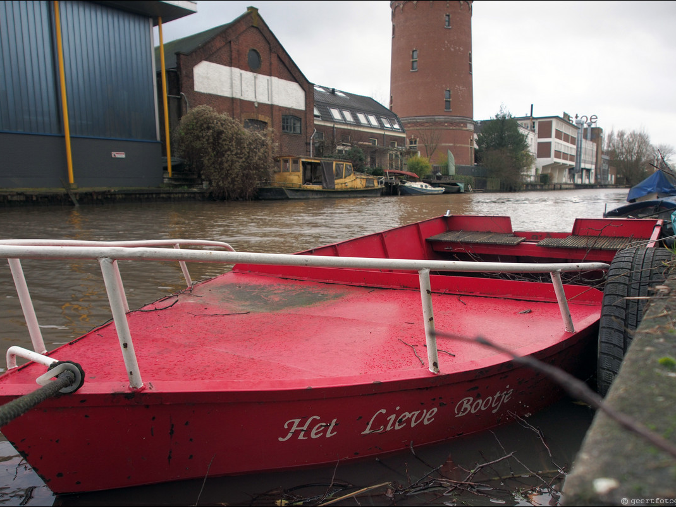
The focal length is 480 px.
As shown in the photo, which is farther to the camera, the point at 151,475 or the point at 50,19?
the point at 50,19

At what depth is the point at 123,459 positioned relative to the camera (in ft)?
6.86

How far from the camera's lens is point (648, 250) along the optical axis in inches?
126

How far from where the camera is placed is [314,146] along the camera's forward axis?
34013 millimetres

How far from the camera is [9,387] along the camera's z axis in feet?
6.46

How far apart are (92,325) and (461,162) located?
48.2 metres

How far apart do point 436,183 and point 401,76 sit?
1632 centimetres

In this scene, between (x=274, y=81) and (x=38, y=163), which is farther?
(x=274, y=81)

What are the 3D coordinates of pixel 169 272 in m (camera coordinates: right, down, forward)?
(-2.51, 0.29, 7.16)

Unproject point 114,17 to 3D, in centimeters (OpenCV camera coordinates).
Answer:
(-985, -1043, 2127)

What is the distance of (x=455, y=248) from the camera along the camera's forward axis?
6.05 meters

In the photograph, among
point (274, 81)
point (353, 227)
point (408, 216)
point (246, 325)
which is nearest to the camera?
point (246, 325)

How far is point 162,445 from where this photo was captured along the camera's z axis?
209 centimetres

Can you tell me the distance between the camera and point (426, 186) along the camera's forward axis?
35.4 meters

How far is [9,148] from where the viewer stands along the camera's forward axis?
1885 cm

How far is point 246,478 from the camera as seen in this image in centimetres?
228

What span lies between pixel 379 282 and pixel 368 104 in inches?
1629

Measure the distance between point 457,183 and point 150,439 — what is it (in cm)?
3992

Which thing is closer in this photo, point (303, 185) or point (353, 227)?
point (353, 227)

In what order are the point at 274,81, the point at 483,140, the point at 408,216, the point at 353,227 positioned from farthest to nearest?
the point at 483,140
the point at 274,81
the point at 408,216
the point at 353,227

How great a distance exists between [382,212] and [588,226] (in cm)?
1330

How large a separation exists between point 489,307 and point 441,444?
1.27 m

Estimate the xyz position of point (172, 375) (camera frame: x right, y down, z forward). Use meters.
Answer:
(-0.79, 0.58, 2.29)
